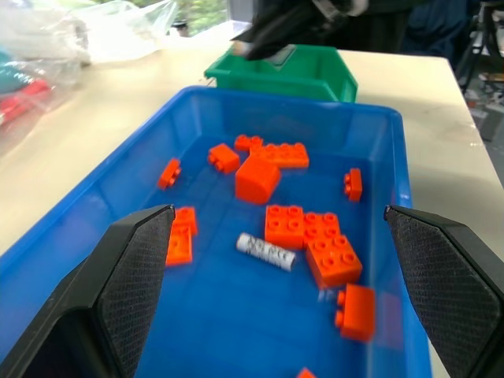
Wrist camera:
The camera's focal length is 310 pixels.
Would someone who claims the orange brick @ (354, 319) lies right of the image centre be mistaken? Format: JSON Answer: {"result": "no"}
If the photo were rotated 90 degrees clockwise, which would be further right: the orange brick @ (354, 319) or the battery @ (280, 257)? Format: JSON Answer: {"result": "the battery"}
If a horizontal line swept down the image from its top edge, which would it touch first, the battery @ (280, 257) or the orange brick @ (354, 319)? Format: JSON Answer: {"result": "the battery"}
